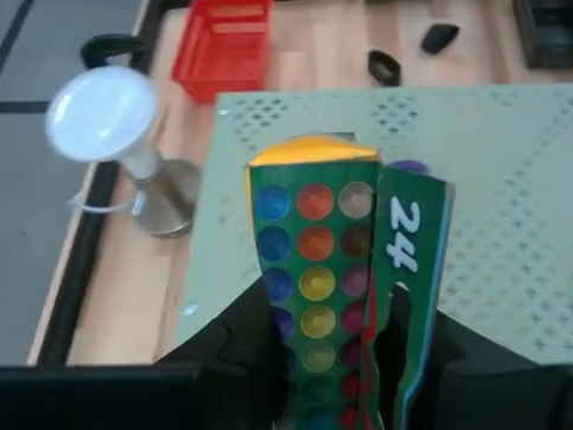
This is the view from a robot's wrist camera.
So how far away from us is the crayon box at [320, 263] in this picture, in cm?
Depth: 7.7 cm.
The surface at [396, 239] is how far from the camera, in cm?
Close to 6.6 cm.
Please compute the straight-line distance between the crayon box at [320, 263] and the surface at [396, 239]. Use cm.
Somewhere around 1.7 cm.
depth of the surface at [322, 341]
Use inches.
It's about 3.2 in away.
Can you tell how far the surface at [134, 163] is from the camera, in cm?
Somewhere near 36.2 cm.
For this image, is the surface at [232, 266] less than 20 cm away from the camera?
no
